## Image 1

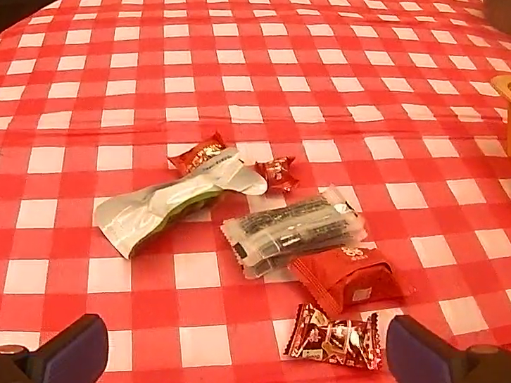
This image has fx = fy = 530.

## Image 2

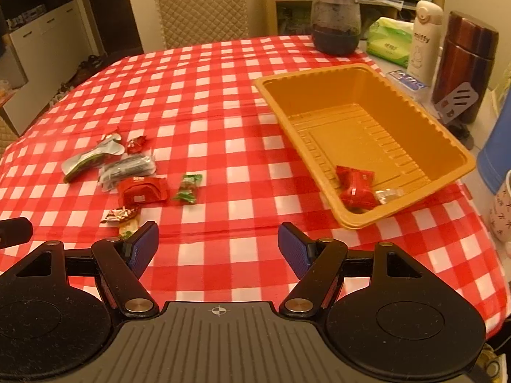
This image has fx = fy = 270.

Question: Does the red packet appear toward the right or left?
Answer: left

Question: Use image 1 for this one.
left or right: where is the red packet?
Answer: right

